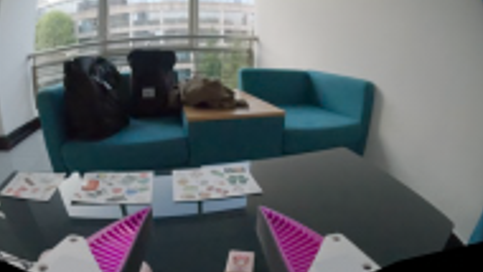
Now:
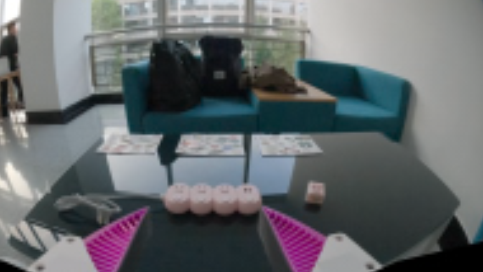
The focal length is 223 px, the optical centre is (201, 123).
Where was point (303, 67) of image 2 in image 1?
[246, 77]
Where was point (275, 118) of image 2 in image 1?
[209, 140]
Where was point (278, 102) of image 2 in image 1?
[211, 122]
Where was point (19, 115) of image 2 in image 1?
out of view
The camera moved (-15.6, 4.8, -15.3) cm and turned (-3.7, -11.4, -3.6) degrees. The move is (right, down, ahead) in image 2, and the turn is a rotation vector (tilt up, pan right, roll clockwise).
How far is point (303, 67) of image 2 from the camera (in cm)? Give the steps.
In image 1: (246, 77)
Lens distortion: too large to triangulate
Estimated depth ≈ 164.0 cm
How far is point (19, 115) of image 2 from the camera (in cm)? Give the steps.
In image 1: out of view, so can't triangulate
Estimated depth ≈ 280.3 cm
